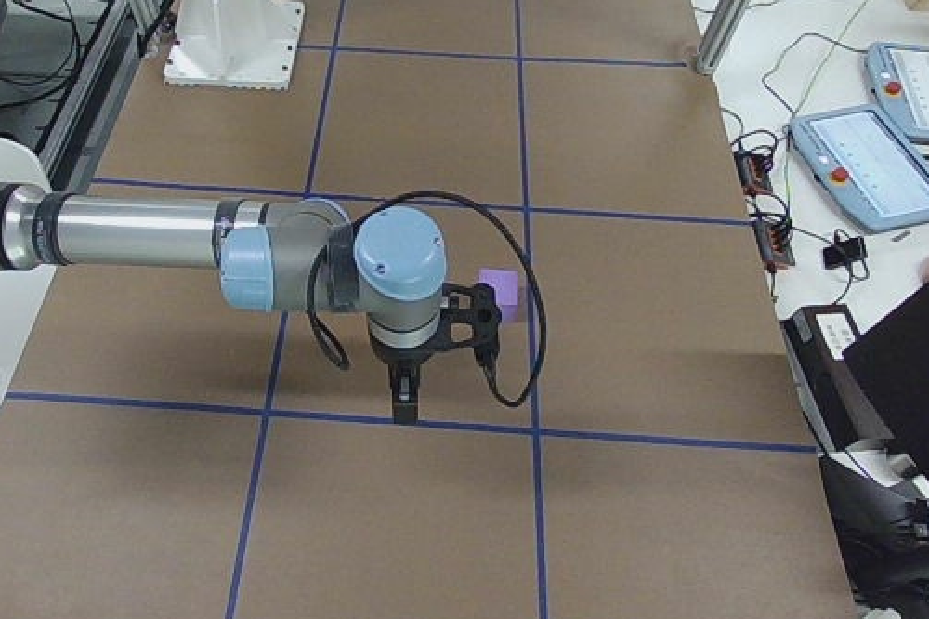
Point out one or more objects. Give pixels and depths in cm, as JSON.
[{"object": "black laptop", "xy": [926, 368], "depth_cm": 87.3}]
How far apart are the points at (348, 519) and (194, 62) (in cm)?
95.7
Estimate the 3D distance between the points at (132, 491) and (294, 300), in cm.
55.7
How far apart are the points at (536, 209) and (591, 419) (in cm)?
38.5
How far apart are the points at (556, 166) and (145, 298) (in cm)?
76.6
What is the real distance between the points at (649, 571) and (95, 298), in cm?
91.6
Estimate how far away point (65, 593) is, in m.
0.88
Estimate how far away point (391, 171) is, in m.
1.28
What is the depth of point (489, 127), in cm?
134.6
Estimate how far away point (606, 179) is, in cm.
127.4
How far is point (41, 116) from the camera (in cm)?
231.7
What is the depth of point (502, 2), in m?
1.56
